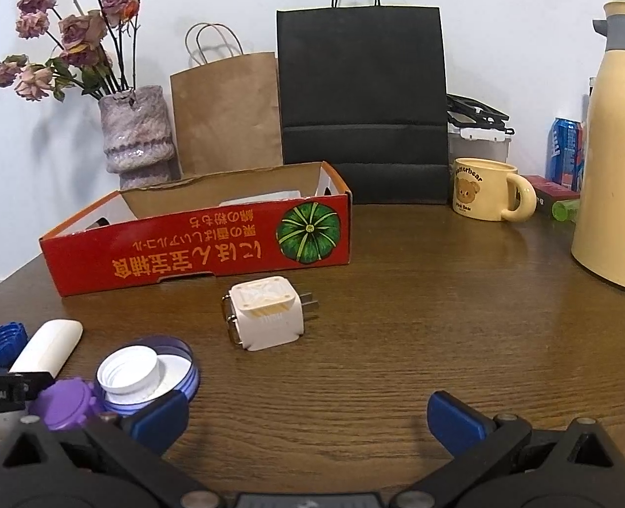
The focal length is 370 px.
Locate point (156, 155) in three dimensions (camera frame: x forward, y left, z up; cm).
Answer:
(59.1, 27.2, 18.1)

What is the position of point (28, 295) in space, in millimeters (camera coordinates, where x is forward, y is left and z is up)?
(359, 359, -38)

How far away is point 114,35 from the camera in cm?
46.3

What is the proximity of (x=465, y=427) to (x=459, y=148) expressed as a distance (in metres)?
0.52

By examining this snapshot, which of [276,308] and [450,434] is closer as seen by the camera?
[450,434]

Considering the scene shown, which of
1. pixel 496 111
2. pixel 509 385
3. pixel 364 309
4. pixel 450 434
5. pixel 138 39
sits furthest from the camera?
pixel 138 39

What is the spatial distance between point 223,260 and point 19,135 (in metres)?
0.83

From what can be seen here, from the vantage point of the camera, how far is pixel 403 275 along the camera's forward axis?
0.33 metres

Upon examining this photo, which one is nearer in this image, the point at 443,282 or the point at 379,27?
the point at 443,282

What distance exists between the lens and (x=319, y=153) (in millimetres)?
554

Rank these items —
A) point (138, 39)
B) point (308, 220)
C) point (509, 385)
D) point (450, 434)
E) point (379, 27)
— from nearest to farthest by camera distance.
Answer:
point (450, 434) < point (509, 385) < point (308, 220) < point (379, 27) < point (138, 39)

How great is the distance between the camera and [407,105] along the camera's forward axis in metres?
0.51

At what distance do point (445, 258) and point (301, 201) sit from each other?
159 millimetres

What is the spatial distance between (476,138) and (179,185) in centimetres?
46.0

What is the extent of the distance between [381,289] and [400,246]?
10.2 cm

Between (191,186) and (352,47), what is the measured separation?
0.32 meters

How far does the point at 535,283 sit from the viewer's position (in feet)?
0.99

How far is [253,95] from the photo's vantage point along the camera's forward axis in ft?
1.89

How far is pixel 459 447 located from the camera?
0.10 m

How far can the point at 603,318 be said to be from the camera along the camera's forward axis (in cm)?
23.8

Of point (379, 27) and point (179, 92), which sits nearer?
point (379, 27)

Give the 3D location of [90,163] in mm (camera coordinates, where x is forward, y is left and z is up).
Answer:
(712, 503, 224)

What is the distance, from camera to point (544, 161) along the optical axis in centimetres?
61.5
